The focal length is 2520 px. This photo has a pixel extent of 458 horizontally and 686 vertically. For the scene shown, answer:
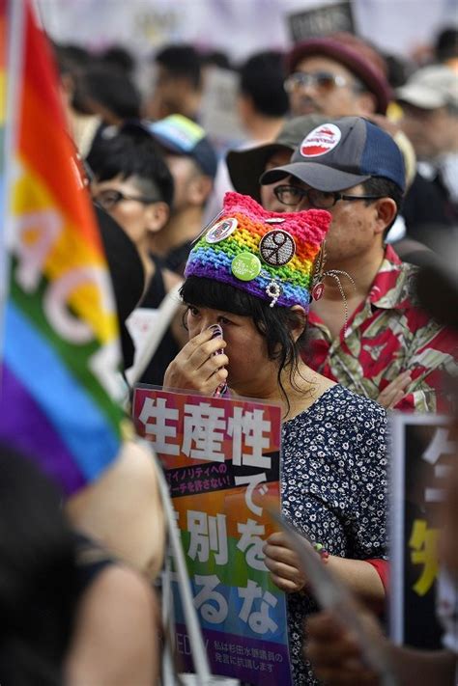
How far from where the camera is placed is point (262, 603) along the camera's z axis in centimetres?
607

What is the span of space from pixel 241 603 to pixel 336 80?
635 cm

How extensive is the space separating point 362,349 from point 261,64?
8516mm

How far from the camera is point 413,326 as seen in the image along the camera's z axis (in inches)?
312

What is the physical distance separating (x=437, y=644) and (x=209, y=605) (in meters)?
1.37

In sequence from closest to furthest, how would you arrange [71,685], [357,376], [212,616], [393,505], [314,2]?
[71,685]
[393,505]
[212,616]
[357,376]
[314,2]

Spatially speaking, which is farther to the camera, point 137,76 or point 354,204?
point 137,76

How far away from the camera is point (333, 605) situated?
4293mm

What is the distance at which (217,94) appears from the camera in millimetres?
17969

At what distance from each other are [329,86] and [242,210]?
5175 millimetres

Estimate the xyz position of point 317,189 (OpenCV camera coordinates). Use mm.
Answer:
(286, -496, 8133)

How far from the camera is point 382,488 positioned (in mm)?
6516

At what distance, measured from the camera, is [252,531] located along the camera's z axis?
19.7ft

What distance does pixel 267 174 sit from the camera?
27.8 feet

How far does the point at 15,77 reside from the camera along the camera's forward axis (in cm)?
447

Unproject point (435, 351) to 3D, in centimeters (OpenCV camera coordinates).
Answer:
(63, 3, 766)

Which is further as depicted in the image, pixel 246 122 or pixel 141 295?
pixel 246 122

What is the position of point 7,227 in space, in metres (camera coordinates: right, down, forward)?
(-0.39, -0.20, 4.39)

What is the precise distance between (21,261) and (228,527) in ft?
5.86

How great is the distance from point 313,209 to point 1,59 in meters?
2.91

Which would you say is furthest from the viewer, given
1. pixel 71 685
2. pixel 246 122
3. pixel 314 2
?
pixel 314 2

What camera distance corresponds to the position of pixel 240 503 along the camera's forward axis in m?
6.00

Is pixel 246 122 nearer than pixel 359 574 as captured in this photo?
No
